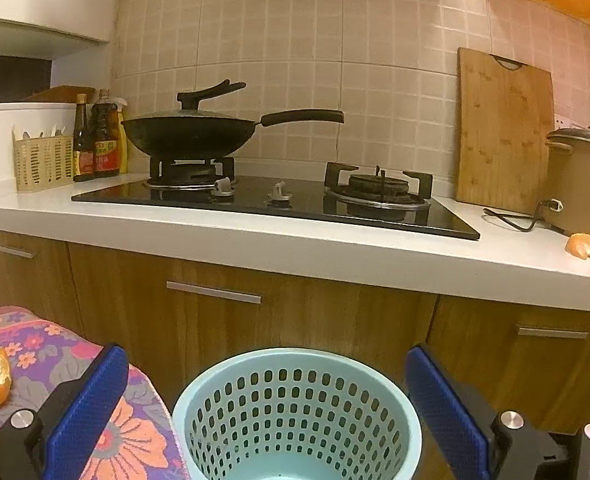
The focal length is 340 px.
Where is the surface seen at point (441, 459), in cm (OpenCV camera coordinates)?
(26.9, 38.2, 46.9)

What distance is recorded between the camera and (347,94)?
0.902m

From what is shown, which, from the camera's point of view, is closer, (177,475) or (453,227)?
(177,475)

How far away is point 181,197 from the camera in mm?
567

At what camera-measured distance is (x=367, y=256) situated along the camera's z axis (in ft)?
1.279

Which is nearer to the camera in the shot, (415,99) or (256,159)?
(415,99)

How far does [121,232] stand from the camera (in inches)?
17.85

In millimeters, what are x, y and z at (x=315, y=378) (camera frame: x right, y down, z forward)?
(31, 194, 452)

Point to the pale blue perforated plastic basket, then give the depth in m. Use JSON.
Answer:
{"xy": [299, 449], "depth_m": 0.481}

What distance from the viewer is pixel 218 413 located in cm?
39.7

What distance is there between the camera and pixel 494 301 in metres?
0.388

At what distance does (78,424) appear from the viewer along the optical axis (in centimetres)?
6.6

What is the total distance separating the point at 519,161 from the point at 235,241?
832 mm

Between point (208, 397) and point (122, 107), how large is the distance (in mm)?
1055

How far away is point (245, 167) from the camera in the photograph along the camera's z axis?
1.012 meters

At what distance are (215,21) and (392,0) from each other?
1.811 ft

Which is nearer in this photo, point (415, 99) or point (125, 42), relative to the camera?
point (415, 99)

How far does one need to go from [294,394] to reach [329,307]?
5.67 inches
